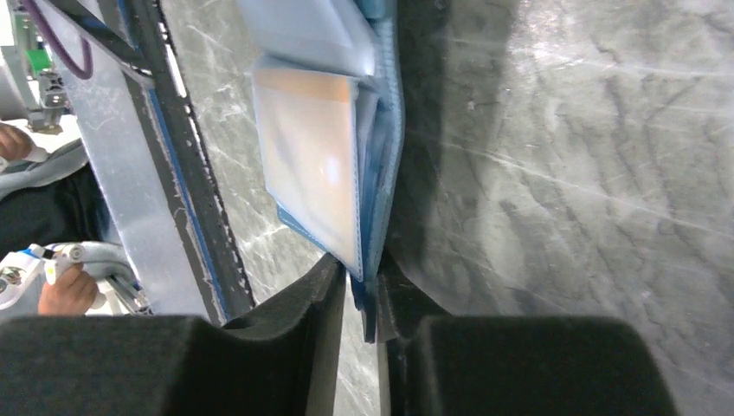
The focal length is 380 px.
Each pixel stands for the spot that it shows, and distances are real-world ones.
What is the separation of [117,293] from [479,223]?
0.963 m

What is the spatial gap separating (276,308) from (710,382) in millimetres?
99

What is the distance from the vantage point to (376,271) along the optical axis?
124 mm

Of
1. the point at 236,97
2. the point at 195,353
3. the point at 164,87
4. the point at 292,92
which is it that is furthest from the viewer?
the point at 164,87

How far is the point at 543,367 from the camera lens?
3.0 centimetres

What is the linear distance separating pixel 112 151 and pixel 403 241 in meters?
0.489

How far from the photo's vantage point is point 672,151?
7.6 cm

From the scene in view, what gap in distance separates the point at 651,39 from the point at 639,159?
0.024 meters

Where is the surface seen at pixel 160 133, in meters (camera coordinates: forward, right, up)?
(0.301, -0.172, 0.059)

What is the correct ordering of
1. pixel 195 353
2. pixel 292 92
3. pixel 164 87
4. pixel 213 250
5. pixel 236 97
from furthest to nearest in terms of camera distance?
pixel 213 250 → pixel 164 87 → pixel 236 97 → pixel 292 92 → pixel 195 353

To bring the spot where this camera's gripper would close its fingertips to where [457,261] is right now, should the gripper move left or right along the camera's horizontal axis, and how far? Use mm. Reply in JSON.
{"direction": "right", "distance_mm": 34}

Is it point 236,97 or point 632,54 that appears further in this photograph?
point 236,97

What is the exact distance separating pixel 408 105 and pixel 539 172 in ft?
0.151

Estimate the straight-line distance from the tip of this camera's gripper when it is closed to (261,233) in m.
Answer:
0.104

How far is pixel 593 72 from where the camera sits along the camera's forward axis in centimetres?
8.2

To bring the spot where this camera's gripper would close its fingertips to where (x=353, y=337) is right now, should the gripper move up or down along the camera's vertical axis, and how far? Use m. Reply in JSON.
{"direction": "down", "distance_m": 0.048}

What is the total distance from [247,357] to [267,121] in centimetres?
12.3

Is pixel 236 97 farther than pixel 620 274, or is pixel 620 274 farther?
pixel 236 97

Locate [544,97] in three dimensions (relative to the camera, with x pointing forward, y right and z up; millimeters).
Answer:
(91, 41, 26)

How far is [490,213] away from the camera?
112mm

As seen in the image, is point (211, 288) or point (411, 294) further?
point (211, 288)

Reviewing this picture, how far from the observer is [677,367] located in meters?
0.088

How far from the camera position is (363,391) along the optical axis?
0.201 m

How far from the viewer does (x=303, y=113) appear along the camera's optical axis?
0.126 metres

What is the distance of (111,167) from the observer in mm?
516

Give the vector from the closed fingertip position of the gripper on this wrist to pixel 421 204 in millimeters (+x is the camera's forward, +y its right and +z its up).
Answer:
(-19, 22, 19)

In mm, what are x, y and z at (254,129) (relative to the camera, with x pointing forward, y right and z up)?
(198, -63, 40)
